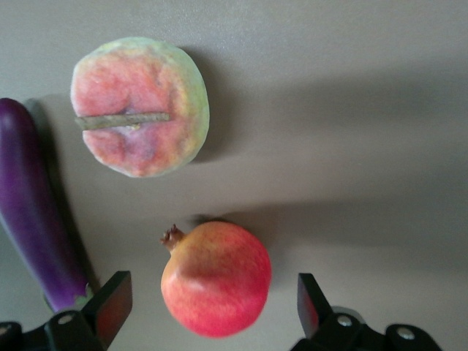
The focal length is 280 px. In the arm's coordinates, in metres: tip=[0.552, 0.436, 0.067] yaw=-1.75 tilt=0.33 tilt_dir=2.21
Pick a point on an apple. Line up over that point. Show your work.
Apple: pixel (216, 286)
Going straight down, the gripper lands at: (220, 271)
Gap right in the image ≈ -0.001 m
Gap up in the image ≈ -0.007 m
Image right, in the arm's axes = (cos(yaw), sin(yaw)) = (cos(-1.75), sin(-1.75)) = (-0.178, -0.984)
Image up, in the arm's axes = (-sin(yaw), cos(yaw)) = (0.984, -0.178)
Move = gap right · image right + gap up · image up = -0.001 · (-0.178, -0.984) + (-0.007) · (0.984, -0.178) = (-0.007, 0.002) m
Target = tip + move = (0.552, 0.436) + (-0.007, 0.002) = (0.545, 0.438) m
Length of the move = √((-0.007)² + 0.002²) = 0.007 m
Lined up before moving (within 0.02 m)? 0.007 < 0.02, so yes
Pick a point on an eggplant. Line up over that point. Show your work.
Eggplant: pixel (32, 198)
Going straight down, the gripper lands at: (220, 271)
Gap right in the image ≈ -0.170 m
Gap up in the image ≈ 0.017 m
Image right, in the arm's axes = (cos(yaw), sin(yaw)) = (cos(-1.75), sin(-1.75)) = (-0.178, -0.984)
Image up, in the arm's axes = (-sin(yaw), cos(yaw)) = (0.984, -0.178)
Move = gap right · image right + gap up · image up = -0.170 · (-0.178, -0.984) + 0.017 · (0.984, -0.178) = (0.047, 0.164) m
Target = tip + move = (0.552, 0.436) + (0.047, 0.164) = (0.599, 0.600) m
Length of the move = √(0.047² + 0.164²) = 0.171 m
Lined up before moving (within 0.02 m)? 0.171 ≥ 0.02, so no
